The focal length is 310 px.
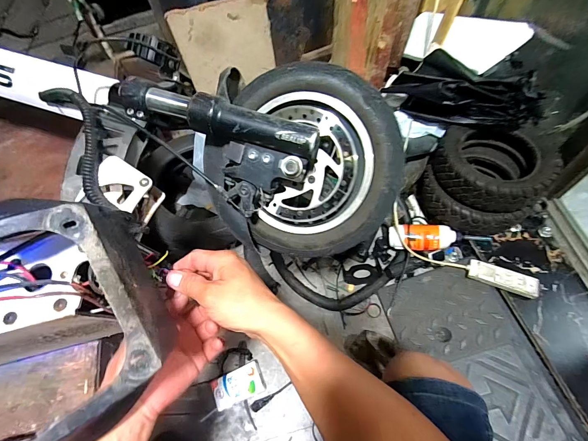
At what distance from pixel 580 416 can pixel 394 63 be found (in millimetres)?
908

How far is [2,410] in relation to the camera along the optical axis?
0.400 m

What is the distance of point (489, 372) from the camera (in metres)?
0.666

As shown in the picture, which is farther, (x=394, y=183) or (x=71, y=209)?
(x=394, y=183)

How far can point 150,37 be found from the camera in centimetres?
39.7

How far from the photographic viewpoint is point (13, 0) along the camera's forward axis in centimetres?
190.7

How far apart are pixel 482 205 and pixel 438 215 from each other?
106 mm

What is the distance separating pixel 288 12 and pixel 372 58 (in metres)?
0.253

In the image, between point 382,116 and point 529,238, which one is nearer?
point 382,116

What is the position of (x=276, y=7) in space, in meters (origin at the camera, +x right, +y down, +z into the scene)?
(-0.043, -0.526, 0.765)

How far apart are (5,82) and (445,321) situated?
3.117 ft

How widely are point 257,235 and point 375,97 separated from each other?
0.740 feet

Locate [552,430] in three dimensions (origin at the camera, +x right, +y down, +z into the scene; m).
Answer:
(0.498, 0.404, 0.596)

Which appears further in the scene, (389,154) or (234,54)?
(234,54)

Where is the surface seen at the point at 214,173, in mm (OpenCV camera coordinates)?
(-101, -60, 393)

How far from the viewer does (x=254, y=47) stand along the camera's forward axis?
0.809m

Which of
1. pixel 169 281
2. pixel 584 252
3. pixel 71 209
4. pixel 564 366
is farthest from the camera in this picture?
pixel 584 252

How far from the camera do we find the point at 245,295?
1.076 ft

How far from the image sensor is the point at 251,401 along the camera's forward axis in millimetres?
705

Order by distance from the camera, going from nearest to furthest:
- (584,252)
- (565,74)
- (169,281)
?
(169,281) < (584,252) < (565,74)

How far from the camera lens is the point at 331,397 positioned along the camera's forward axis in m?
0.293

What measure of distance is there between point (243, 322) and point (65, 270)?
17.5cm

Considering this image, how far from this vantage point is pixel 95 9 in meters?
1.185
